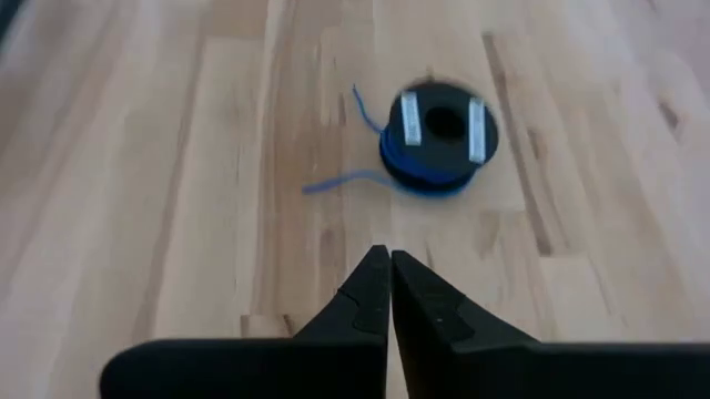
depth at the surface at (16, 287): 19.1 cm.
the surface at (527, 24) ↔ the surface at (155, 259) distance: 33.8 cm.
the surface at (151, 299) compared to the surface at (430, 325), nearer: The surface at (430, 325).
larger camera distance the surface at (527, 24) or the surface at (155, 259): The surface at (527, 24).
